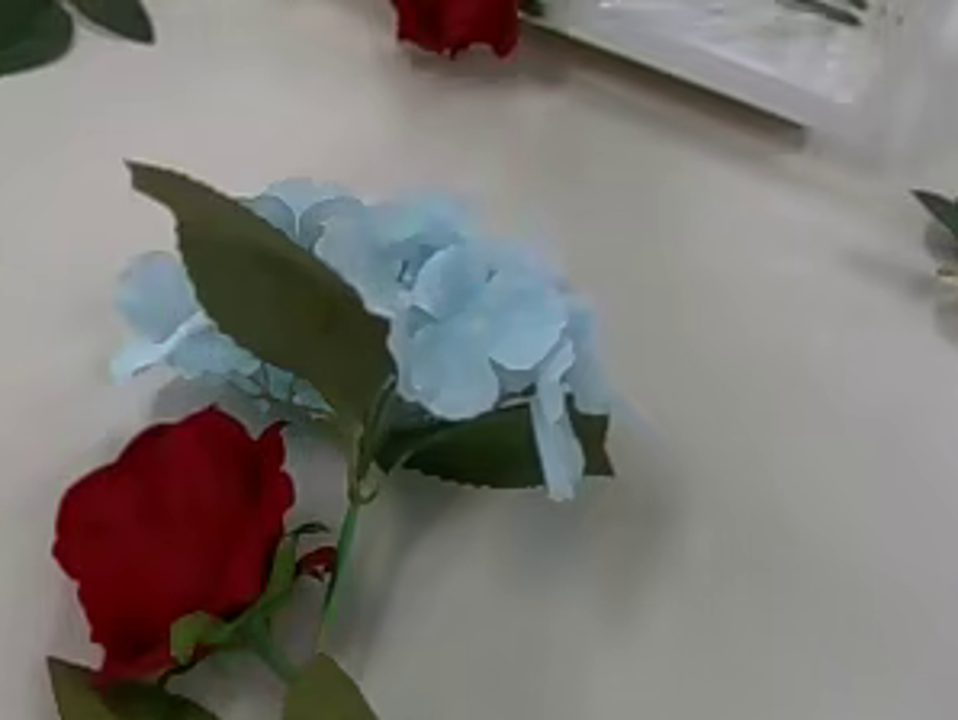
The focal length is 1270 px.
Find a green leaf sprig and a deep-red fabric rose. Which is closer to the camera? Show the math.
Green leaf sprig: at (24, 17), depth ≈ 65.0 cm
Deep-red fabric rose: at (207, 509), depth ≈ 36.3 cm
Depths: 36.3 < 65.0
Closer: deep-red fabric rose
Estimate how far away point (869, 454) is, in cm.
52.0
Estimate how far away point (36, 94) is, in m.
0.614
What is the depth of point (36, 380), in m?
0.477
